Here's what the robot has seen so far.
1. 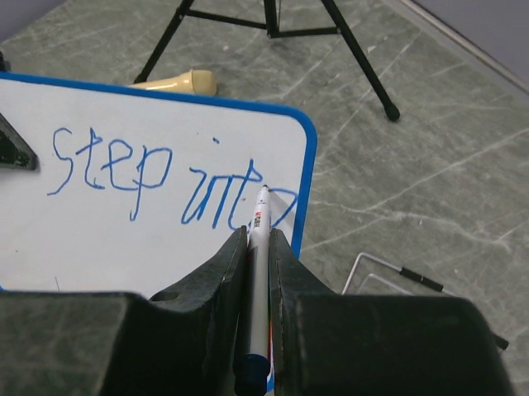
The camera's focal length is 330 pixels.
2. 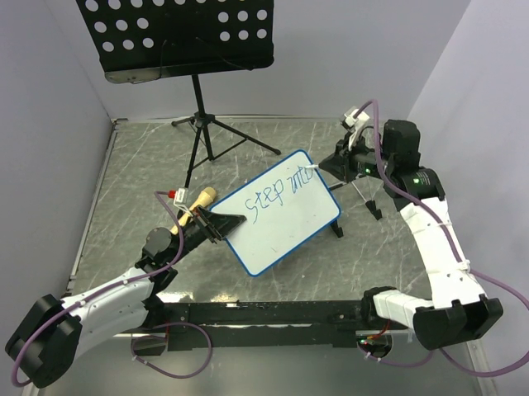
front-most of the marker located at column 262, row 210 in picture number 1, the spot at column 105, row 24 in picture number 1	the marker located at column 262, row 210 in picture number 1
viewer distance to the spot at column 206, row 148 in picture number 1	21.8 cm
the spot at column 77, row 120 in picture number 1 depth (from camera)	24.8 cm
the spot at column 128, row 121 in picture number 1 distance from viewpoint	23.4 cm
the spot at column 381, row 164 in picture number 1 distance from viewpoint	48.7 cm
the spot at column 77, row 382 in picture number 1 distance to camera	2.9 cm
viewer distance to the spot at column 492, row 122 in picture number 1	49.3 cm
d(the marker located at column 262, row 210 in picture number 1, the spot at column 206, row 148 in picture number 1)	7.4 cm
